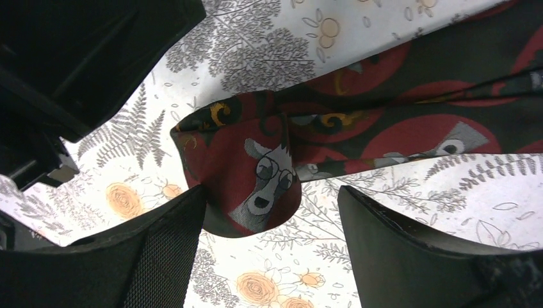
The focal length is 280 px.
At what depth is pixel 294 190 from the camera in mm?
152

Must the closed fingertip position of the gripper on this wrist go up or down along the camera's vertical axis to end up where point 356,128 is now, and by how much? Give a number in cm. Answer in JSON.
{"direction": "up", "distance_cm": 3.5}

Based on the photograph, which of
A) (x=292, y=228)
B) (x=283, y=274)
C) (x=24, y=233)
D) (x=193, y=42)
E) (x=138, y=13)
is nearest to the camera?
(x=138, y=13)

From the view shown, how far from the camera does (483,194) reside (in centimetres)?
17.4

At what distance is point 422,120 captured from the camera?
0.510 ft

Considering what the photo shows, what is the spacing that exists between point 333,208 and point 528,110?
12.5cm

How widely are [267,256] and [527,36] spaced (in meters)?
0.220

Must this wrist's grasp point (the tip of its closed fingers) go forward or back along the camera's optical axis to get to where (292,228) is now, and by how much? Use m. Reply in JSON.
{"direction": "forward", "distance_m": 0.070}

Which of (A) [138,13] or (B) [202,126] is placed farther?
(B) [202,126]

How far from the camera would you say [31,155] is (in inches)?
3.68

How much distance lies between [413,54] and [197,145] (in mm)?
126

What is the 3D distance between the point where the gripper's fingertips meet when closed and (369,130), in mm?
68

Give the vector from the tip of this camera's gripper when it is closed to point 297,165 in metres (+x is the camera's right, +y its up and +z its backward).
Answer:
(0.017, 0.012, -0.040)

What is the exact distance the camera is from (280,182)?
14.4 cm

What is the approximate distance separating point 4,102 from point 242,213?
99 millimetres

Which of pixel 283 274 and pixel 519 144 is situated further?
pixel 283 274

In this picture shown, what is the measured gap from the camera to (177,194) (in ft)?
0.775

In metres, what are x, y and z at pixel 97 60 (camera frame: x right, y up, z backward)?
(-0.070, 0.038, -0.109)

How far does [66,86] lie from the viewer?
101 mm

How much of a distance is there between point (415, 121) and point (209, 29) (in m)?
0.139

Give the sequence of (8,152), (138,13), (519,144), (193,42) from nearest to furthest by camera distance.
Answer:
1. (8,152)
2. (138,13)
3. (519,144)
4. (193,42)

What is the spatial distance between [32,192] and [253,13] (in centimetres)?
29.2

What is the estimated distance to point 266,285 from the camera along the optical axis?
24.9cm

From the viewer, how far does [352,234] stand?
12.6 centimetres

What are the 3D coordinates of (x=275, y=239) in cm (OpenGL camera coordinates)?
(0.1, -6.8, -22.8)

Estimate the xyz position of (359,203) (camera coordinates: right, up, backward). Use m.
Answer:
(0.036, -0.019, -0.116)
